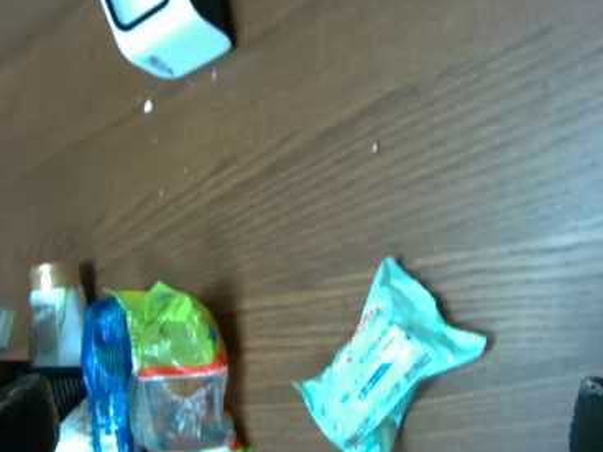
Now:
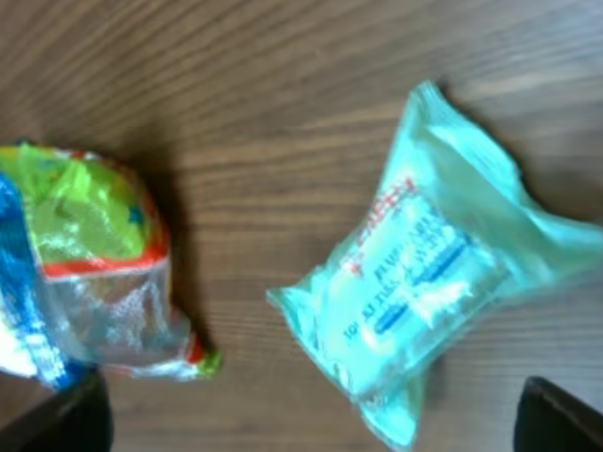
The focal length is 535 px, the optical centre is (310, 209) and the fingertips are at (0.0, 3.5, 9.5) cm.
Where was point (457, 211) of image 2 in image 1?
[403, 323]
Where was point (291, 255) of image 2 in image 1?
[309, 367]
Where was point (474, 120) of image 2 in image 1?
[414, 278]
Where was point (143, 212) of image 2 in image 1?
[216, 334]
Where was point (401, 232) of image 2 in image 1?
[374, 336]
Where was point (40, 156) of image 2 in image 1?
[160, 292]
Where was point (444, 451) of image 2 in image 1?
out of view
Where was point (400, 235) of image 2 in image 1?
[373, 338]
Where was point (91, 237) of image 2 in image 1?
[178, 349]
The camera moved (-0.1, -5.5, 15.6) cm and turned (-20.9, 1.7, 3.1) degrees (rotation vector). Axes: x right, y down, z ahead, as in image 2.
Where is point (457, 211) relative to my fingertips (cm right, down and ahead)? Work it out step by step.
In image 1: (403, 323)
Lens distortion: small
With the camera's turn undone = (403, 323) rotated by (20.9, -1.7, -3.1) degrees = (386, 121)
Shift in y = 121 − 211 = -90 px
Pixels from centre = 121 − 209 = -88 px
Depth = (focal length × move down − pixels from centre × move ahead) / shift = (535 × (-5.5) − (-88) × 15.6) / (-90) = (-2942.5 − (-1372.8)) / (-90) = -1569.7 / (-90) = 17.4 cm
Right of the camera = (x − centre x) × depth / focal length = (457 − 310) × 17.4 / 535 = 4.8 cm
Down from the camera = (y − centre y) × depth / focal length = (211 − 209) × 17.4 / 535 = 0.1 cm
From the fingertips = (right, down, depth) − fingertips = (4.8, 0.1, 17.4) − (0.0, 3.5, 9.5) = (4.8, -3.4, 7.9) cm
Between the fingers? no
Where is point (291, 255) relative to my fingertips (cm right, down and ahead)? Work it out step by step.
In image 1: (309, 367)
Lens distortion: small
With the camera's turn undone = (309, 367) rotated by (20.9, -1.7, -3.1) degrees = (296, 168)
Shift in y = 168 − 255 = -87 px
Pixels from centre = 168 − 209 = -41 px
Depth = (focal length × move down − pixels from centre × move ahead) / shift = (535 × (-5.5) − (-41) × 15.6) / (-87) = (-2942.5 − (-639.6)) / (-87) = -2302.9 / (-87) = 26.5 cm
Right of the camera = (x − centre x) × depth / focal length = (291 − 310) × 26.5 / 535 = -0.9 cm
Down from the camera = (y − centre y) × depth / focal length = (255 − 209) × 26.5 / 535 = 2.3 cm
From the fingertips = (right, down, depth) − fingertips = (-0.9, 2.3, 26.5) − (0.0, 3.5, 9.5) = (-0.9, -1.2, 17.0) cm
Between the fingers? no
